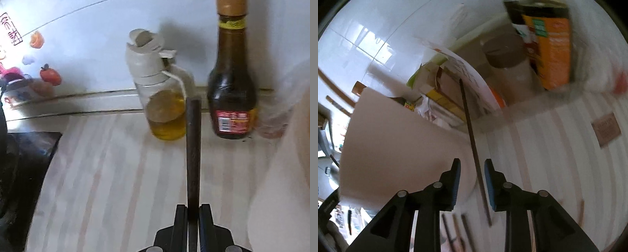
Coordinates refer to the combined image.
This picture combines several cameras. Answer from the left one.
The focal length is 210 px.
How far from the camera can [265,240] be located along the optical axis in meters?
0.165

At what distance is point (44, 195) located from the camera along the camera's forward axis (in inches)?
15.11

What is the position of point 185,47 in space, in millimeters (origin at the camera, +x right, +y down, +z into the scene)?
(43, -123, 310)

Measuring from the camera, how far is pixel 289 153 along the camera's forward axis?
0.106 metres

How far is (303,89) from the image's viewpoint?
0.257 metres

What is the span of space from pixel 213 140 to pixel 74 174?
27.5cm

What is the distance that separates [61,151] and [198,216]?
41.2 centimetres

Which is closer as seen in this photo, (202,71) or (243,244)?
(243,244)

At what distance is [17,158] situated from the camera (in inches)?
15.91

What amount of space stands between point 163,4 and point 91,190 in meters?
0.324

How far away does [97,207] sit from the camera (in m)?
0.336

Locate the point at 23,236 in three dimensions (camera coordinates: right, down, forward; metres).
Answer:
(-0.294, 0.214, 0.337)

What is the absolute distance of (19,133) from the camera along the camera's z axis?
1.789ft

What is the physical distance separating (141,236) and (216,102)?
22.5 centimetres

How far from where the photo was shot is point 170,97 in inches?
11.87

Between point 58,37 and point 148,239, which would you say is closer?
point 148,239

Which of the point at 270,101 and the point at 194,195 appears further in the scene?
the point at 270,101
